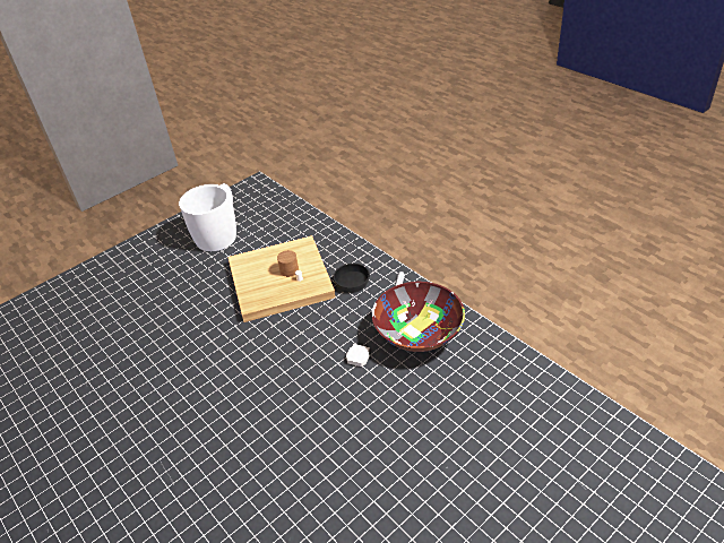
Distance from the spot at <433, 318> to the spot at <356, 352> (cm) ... 12.5
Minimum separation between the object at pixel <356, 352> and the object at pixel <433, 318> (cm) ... 2.7
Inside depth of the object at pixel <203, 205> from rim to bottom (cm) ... 7.7
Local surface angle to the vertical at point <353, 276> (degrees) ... 87
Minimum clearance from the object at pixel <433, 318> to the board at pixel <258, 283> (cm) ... 8.8
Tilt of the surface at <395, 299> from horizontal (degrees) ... 57
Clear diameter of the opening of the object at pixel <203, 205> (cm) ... 7.3
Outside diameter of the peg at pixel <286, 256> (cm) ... 3.0
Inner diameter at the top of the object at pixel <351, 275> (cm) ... 5.2
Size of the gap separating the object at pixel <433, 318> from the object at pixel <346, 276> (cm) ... 6.5
